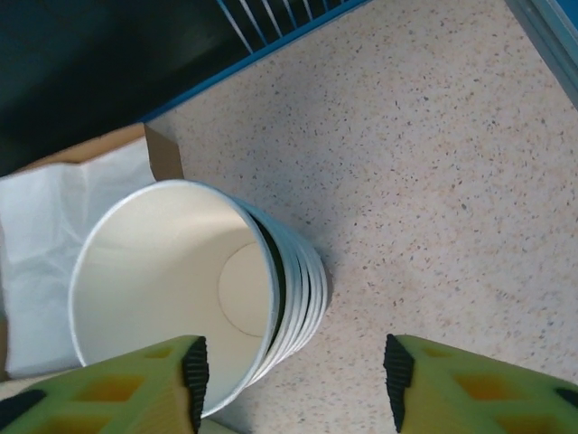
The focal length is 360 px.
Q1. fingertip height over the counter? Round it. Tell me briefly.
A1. The fingertips are 9 in off the counter.

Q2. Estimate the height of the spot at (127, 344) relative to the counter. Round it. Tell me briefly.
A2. Relative to the counter, the height of the spot at (127, 344) is 7 in.

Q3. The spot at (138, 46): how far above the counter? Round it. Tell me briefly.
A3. Measured up from the counter, the spot at (138, 46) is at 3 in.

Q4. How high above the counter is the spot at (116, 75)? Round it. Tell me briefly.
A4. The spot at (116, 75) is 2 in above the counter.

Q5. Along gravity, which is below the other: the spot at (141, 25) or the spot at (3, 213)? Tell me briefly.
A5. Of the spot at (141, 25) and the spot at (3, 213), the spot at (3, 213) is lower.

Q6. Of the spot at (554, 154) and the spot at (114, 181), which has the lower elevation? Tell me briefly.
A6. The one that's lower is the spot at (554, 154).

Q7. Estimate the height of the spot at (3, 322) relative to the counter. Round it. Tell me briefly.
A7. Relative to the counter, the height of the spot at (3, 322) is 2 in.

